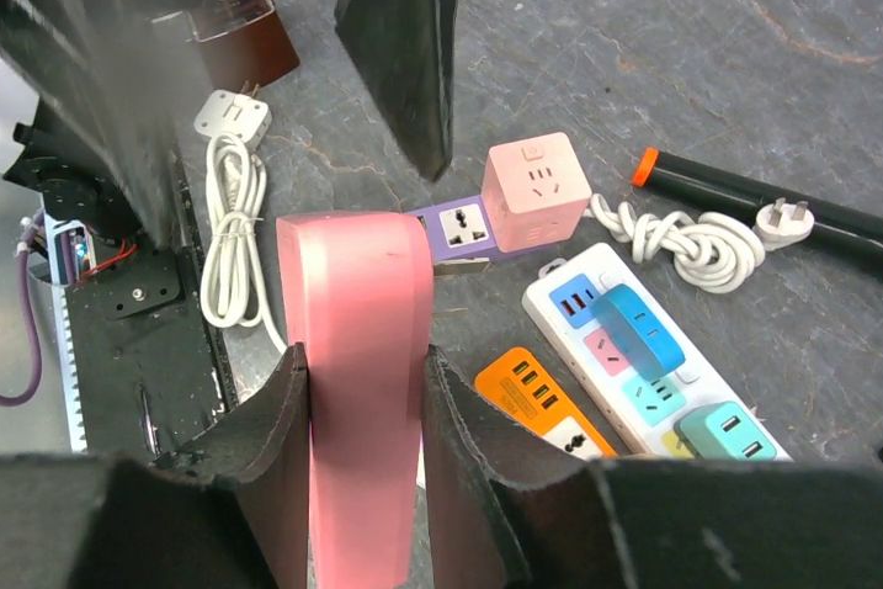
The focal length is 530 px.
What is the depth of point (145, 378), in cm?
44.0
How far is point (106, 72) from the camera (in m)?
0.11
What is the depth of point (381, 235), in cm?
12.3
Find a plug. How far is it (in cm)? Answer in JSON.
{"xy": [783, 226], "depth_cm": 39.0}
